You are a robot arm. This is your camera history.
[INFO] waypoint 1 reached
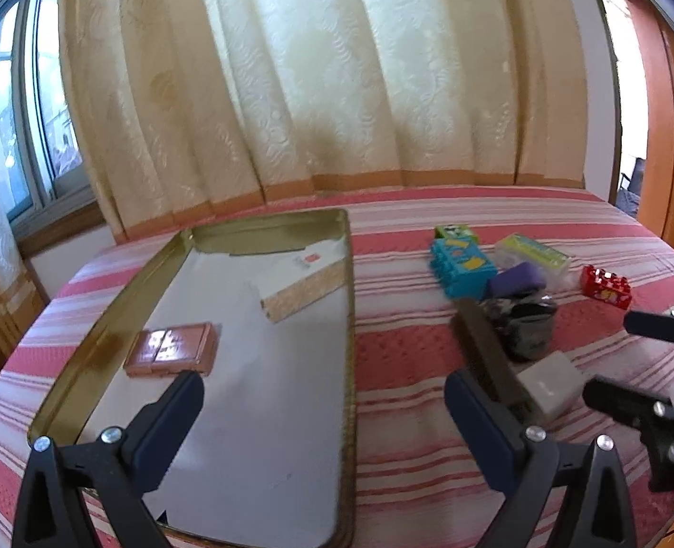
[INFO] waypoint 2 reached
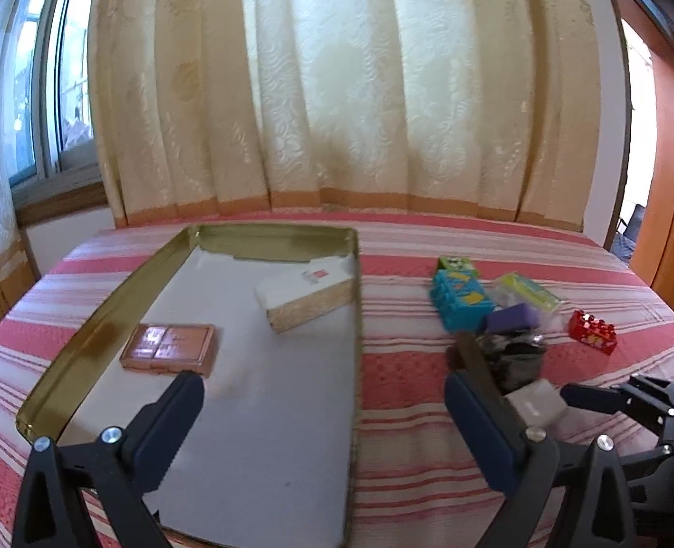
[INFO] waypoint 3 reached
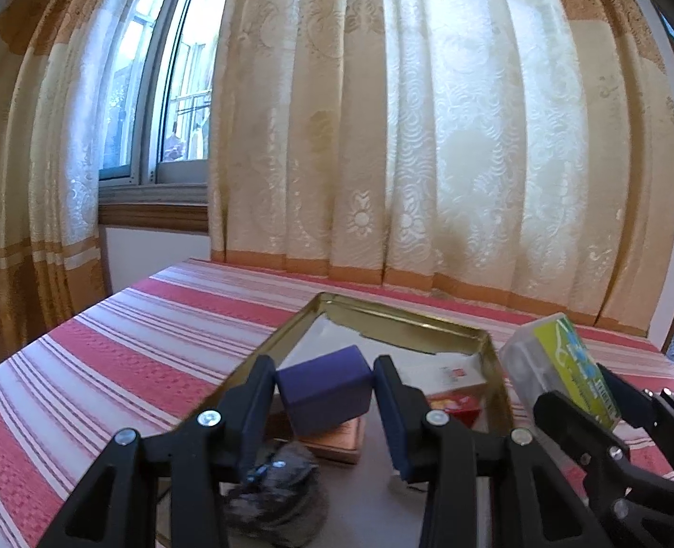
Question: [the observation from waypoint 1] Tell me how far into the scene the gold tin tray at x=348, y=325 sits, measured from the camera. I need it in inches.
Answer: Approx. 5.9 in.

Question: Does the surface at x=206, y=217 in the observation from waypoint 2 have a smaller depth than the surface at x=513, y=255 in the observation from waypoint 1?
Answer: No.

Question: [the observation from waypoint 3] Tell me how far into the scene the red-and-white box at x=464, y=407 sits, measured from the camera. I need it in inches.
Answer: Approx. 7.4 in.

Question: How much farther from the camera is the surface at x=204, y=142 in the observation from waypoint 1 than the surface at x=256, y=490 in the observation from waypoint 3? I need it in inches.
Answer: 12.1 in.

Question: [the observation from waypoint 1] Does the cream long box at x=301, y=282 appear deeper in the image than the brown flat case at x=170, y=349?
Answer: Yes.

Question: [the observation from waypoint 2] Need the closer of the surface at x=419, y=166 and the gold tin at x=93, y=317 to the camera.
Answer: The gold tin at x=93, y=317.

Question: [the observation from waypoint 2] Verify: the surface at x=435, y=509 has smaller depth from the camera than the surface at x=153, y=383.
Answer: Yes.

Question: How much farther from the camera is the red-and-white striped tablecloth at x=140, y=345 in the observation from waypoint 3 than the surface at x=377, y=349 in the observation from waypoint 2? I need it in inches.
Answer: 1.4 in.

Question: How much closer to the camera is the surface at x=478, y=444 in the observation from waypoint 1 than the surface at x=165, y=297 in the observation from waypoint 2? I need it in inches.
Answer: 7.1 in.

